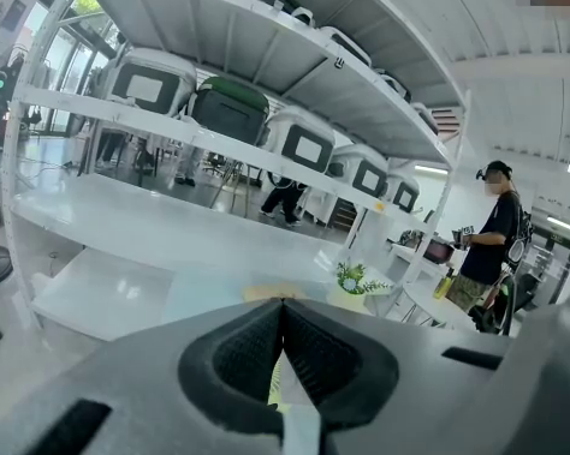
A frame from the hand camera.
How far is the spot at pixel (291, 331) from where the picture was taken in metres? about 0.102 m
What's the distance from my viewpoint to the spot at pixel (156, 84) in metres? about 0.417 m
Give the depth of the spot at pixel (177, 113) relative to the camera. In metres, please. about 0.501 m
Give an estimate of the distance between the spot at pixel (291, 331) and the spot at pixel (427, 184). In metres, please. about 5.701 m
